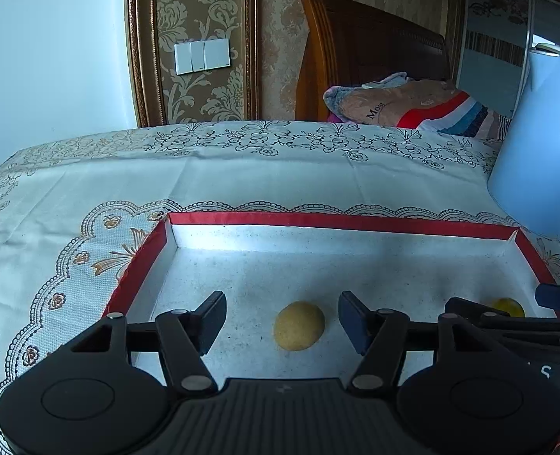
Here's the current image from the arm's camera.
### Find the distance between point column 214, row 26 and the camera.
67.6 cm.

### Camera-wise, point column 491, row 44 or point column 332, row 300, which is closer?
Point column 332, row 300.

### please estimate depth for point column 147, row 293
18.2 cm.

### What is the direct line distance between point column 147, row 293 and point column 214, row 26?
79.7 cm.

